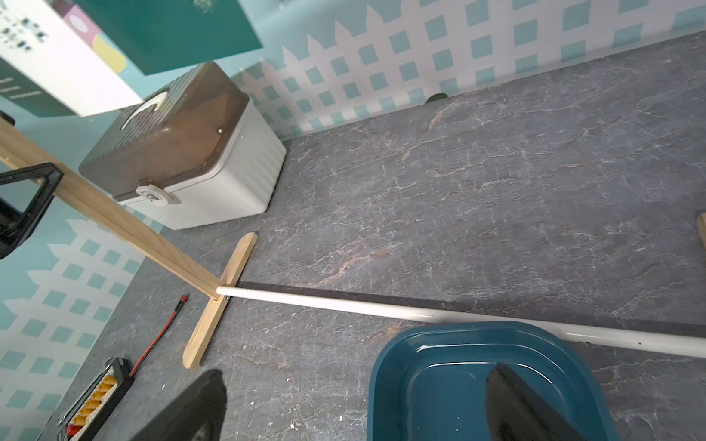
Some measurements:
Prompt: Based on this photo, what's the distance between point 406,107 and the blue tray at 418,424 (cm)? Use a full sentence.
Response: Measured point to point, point 406,107 and the blue tray at 418,424 are 51.2 centimetres apart.

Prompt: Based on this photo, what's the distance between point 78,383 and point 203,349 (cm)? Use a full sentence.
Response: Measured point to point, point 78,383 and point 203,349 are 35.4 centimetres apart.

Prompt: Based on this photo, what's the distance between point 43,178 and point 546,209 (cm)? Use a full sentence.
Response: Measured point to point, point 43,178 and point 546,209 are 53.5 centimetres apart.

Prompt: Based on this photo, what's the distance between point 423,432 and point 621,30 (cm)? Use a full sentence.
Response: Measured point to point, point 423,432 and point 621,30 are 55.9 centimetres apart.

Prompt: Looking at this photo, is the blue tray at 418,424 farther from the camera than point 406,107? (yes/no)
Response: No

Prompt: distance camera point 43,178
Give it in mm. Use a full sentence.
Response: Measured from the camera, point 43,178 is 288 millimetres away.

